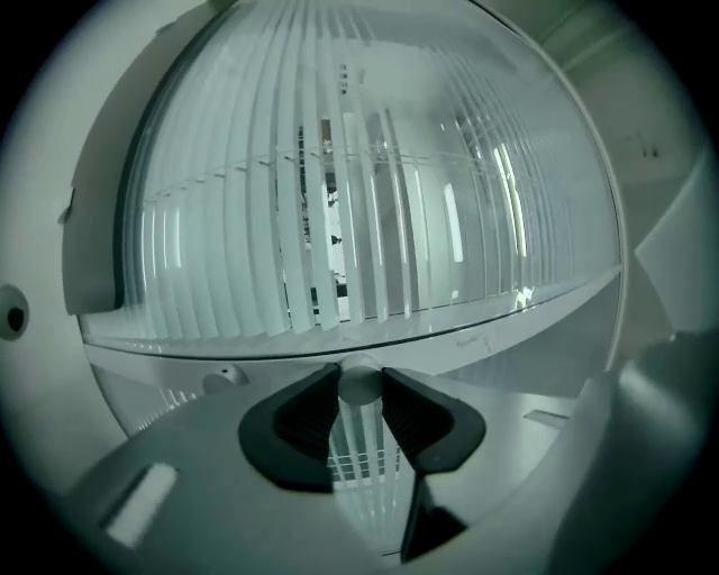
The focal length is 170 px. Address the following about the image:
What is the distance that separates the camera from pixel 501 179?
143mm

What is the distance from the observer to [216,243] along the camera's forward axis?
11.0 cm

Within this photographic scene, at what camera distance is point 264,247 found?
0.12 m

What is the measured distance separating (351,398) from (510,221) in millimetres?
235

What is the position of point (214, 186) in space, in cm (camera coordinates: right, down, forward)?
(-12.1, -8.2, 10.3)

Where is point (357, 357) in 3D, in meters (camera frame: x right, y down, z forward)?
(-0.002, 0.045, 0.102)

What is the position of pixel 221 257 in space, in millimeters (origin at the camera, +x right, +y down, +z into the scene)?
(-111, -23, 113)

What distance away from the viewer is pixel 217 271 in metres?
0.11

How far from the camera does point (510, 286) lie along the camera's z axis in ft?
0.52

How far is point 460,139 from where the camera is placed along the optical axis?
0.446 feet

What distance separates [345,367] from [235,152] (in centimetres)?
19.2

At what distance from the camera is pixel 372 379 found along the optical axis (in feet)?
0.32

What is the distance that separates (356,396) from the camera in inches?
3.83

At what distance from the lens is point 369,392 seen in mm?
97
